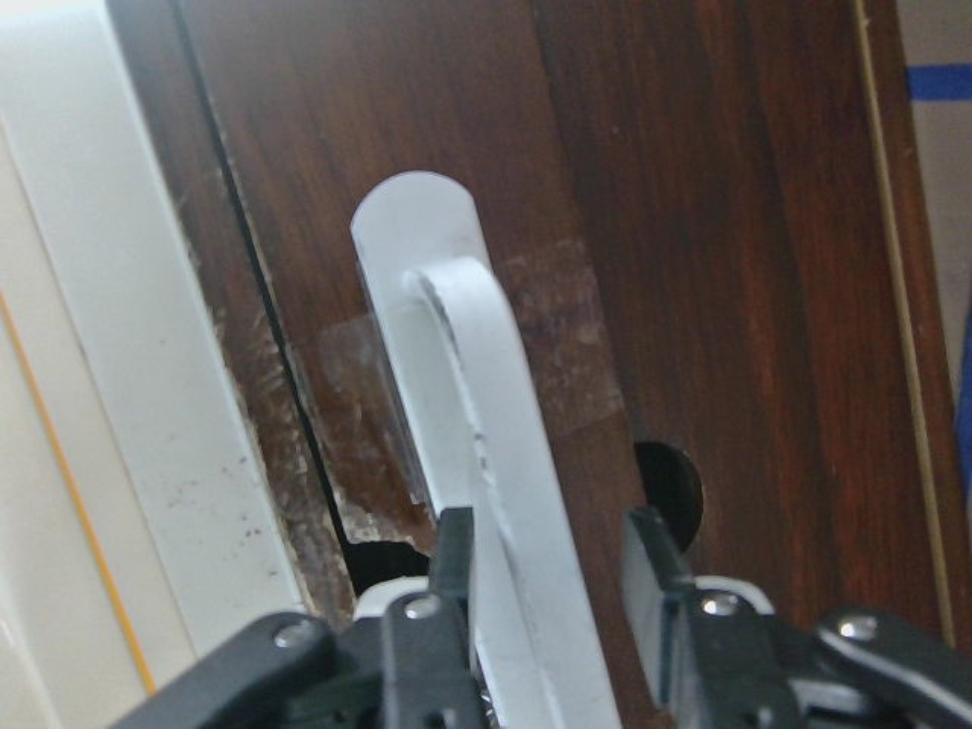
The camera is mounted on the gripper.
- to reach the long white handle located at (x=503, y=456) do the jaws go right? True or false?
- False.
